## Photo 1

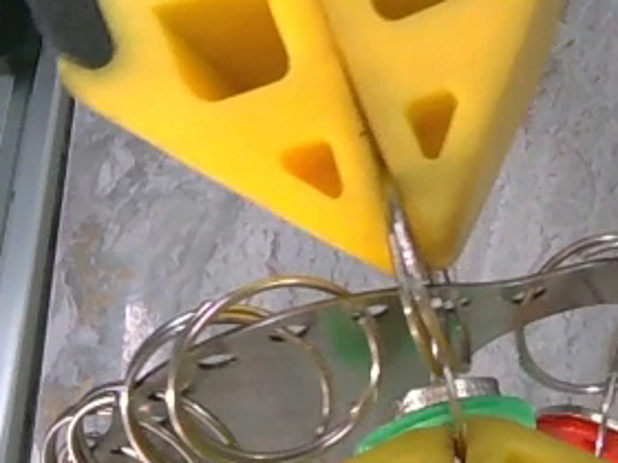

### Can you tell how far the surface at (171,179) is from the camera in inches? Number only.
12.5

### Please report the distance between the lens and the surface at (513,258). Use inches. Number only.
11.1

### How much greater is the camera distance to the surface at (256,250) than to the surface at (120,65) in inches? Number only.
8.5

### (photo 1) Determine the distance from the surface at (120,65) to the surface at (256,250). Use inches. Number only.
8.5

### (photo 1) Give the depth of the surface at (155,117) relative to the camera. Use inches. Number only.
3.3

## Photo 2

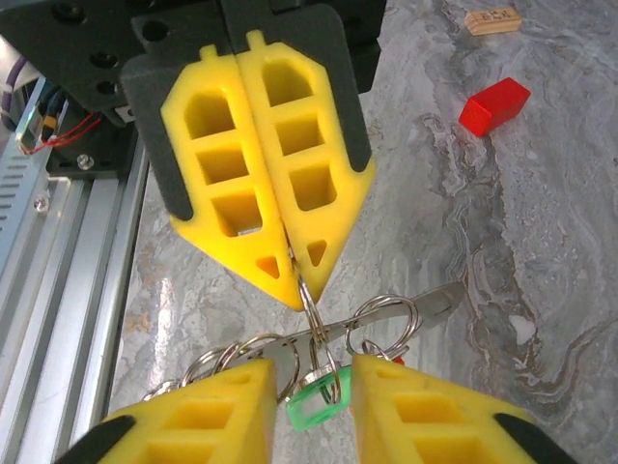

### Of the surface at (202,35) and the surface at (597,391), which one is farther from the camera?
surface at (597,391)

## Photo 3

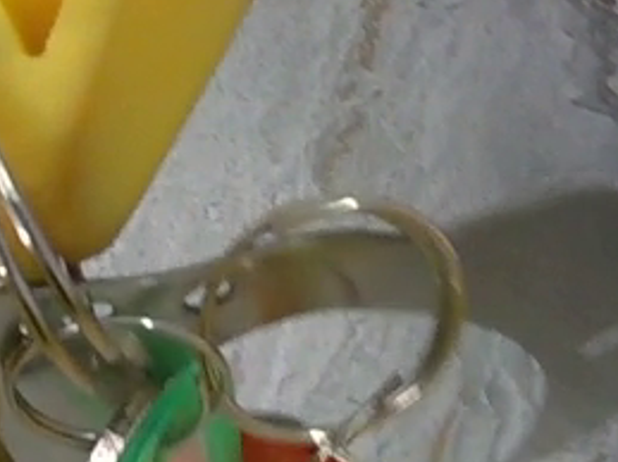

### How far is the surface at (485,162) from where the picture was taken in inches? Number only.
11.7

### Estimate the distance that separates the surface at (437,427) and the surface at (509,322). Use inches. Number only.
1.5

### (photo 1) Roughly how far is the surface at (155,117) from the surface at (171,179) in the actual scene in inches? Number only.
9.3

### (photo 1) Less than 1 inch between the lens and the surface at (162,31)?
nope

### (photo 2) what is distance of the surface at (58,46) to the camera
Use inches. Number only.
3.6

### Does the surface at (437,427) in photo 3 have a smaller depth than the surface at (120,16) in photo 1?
nope

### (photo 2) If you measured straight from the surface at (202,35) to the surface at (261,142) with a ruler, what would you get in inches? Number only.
1.2

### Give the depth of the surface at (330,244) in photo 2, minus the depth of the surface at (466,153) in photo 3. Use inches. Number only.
-8.1

